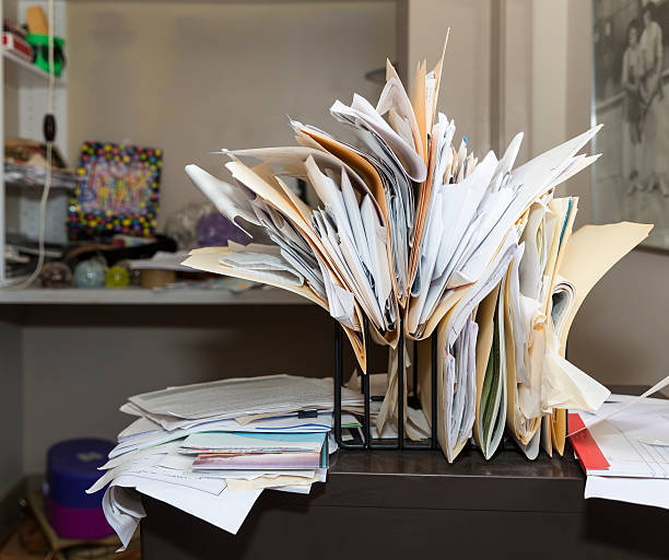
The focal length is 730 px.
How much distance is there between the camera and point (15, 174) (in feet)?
6.72

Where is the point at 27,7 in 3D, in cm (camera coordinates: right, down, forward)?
(-98, -88, 233)

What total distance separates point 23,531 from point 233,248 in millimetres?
1891

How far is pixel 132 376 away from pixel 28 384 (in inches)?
14.1

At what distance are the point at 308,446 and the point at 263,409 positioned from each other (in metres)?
0.08

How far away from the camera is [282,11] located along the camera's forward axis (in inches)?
94.6

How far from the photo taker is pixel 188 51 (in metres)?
2.42

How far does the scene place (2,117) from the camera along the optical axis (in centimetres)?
200

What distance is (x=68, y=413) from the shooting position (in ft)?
8.13

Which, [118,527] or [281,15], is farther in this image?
[281,15]

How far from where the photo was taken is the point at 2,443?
2.30 metres

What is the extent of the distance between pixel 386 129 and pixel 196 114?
1972mm

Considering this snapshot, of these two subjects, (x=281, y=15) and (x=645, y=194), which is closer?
(x=645, y=194)

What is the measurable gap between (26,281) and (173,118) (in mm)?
721

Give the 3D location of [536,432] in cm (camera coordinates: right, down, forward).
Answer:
(18, 13, 64)

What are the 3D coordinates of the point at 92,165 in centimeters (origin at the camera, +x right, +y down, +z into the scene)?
(-79, -37, 236)

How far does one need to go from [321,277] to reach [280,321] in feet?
5.92

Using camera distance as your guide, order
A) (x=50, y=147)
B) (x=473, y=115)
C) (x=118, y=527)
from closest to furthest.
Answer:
(x=118, y=527)
(x=473, y=115)
(x=50, y=147)

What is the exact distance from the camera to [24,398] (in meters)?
2.47

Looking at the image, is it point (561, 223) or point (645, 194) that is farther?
point (645, 194)

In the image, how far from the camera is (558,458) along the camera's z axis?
647 millimetres

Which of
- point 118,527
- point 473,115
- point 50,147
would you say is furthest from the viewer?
point 50,147

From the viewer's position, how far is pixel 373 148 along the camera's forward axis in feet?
2.00
